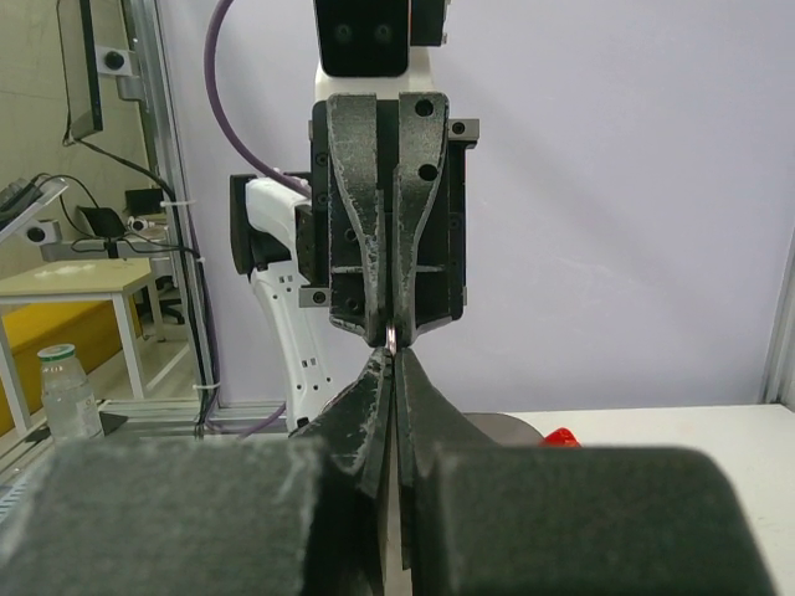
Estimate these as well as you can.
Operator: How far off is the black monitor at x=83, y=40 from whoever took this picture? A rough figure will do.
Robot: 55 cm
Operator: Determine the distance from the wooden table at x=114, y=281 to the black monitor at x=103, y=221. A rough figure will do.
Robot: 174 cm
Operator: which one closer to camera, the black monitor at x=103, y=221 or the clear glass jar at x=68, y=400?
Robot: the clear glass jar
